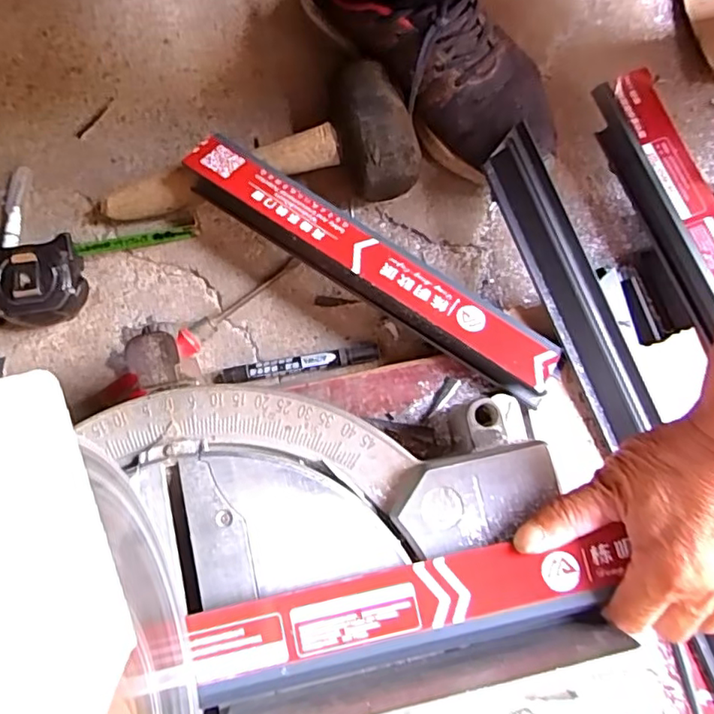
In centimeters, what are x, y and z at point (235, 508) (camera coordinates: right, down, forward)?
(-7.6, 9.4, 36.2)

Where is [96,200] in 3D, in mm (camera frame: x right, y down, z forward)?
(-229, -138, 519)

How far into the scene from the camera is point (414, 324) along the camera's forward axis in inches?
18.03

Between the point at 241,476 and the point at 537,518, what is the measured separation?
181mm

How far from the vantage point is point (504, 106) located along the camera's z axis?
0.473 m

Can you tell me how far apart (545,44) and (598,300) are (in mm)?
259

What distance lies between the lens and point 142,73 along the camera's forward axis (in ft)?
1.777

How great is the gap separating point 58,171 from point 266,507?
0.368m

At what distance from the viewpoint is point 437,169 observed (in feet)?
1.695

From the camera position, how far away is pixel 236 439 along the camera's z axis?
0.390m

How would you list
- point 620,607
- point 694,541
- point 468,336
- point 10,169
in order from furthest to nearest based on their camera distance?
point 10,169, point 468,336, point 620,607, point 694,541

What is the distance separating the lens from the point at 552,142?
1.618ft

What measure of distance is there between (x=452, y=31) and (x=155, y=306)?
322mm

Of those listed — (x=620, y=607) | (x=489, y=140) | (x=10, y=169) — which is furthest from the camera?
(x=10, y=169)

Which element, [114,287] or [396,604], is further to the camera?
[114,287]

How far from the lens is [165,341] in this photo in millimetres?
383

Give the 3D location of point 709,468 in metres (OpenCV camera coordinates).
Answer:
(0.179, 0.057, 0.294)

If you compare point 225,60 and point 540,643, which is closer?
point 540,643

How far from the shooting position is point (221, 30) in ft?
1.803

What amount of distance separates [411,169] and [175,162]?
0.215 metres

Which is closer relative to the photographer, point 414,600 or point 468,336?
point 414,600

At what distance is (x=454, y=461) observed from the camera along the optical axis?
372 mm

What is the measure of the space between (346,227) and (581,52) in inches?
11.36
